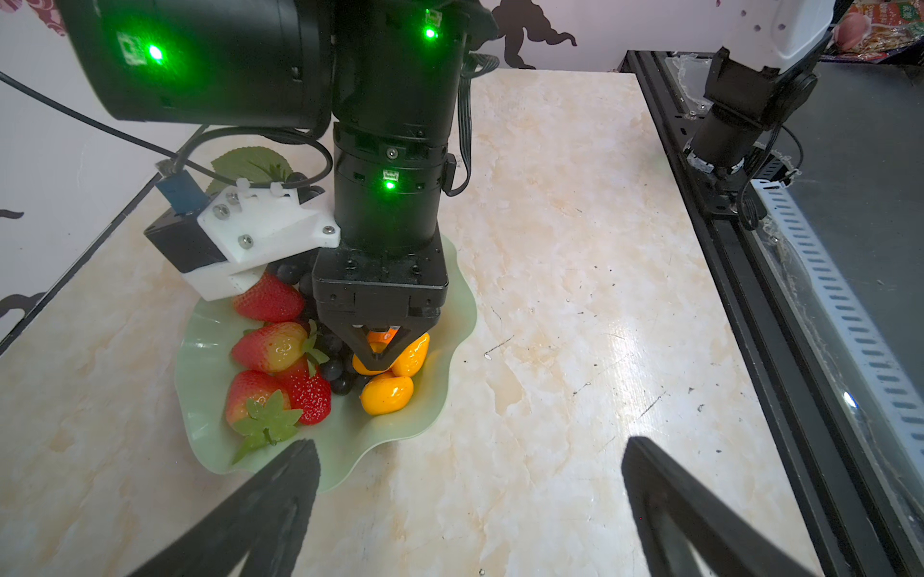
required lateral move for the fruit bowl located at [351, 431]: left
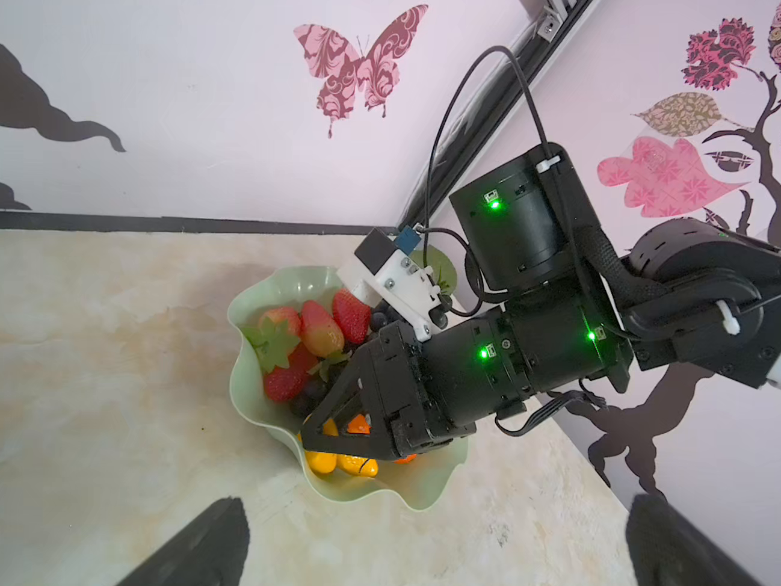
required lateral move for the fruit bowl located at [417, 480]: left
